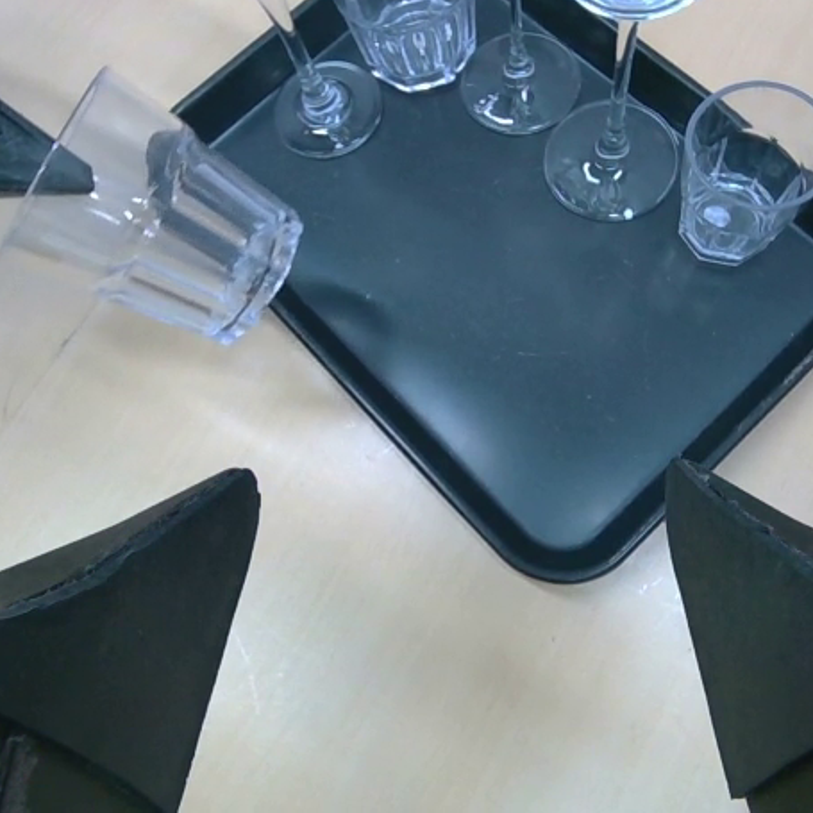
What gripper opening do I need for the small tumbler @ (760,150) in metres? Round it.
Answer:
About 0.08m.
